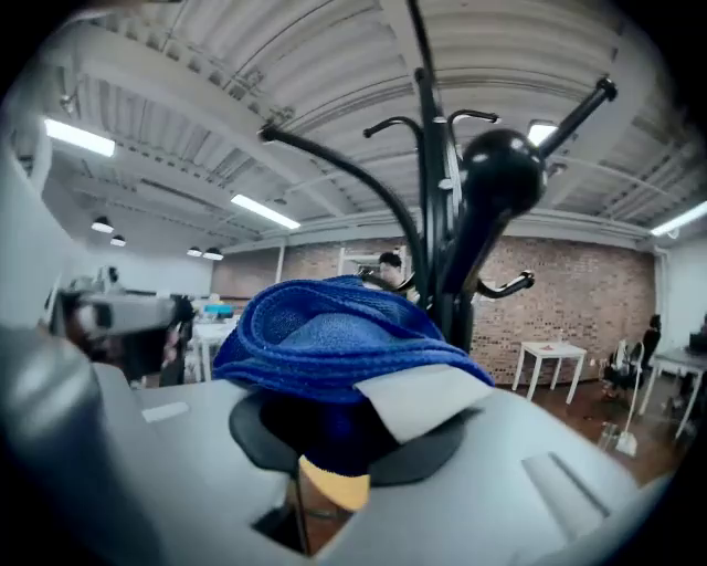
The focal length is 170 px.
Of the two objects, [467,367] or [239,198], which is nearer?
[467,367]

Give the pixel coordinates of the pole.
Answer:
(438,220)

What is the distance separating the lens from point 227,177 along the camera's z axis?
80.55 inches

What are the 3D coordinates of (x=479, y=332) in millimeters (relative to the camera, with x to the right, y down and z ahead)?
(1781, 739, 1947)

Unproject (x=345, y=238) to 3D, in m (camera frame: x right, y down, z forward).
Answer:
(-0.139, -0.788, 3.145)

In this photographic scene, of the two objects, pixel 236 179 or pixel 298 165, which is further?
pixel 236 179

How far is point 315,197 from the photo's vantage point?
2.136 m

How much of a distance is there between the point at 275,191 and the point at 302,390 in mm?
3208

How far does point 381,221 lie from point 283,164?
5.653ft

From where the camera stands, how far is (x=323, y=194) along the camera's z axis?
2119 mm

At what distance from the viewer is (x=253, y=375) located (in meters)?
0.064

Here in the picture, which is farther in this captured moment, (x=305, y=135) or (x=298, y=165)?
(x=298, y=165)

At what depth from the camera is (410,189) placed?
7.369ft

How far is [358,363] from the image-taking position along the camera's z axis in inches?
2.53

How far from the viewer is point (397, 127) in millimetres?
1253

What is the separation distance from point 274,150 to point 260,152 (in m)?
0.164

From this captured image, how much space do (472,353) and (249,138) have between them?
3.630 m

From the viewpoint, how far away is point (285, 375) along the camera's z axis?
0.212 feet
